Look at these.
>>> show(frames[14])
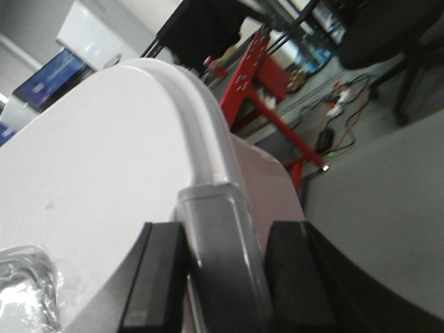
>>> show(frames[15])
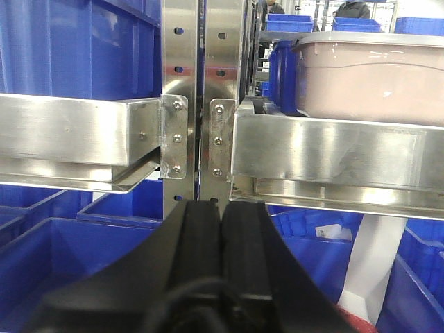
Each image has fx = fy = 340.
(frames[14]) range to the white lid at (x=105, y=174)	16.9cm.
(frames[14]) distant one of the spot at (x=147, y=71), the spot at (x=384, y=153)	The spot at (x=384, y=153).
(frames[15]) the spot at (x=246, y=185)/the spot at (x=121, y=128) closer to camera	The spot at (x=121, y=128).
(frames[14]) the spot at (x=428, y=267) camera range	105.6cm.
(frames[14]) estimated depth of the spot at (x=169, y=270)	8.2cm.
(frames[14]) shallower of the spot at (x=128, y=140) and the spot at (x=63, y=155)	The spot at (x=128, y=140).
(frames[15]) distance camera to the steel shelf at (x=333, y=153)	35.2cm.
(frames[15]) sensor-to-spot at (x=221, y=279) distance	7.4cm.
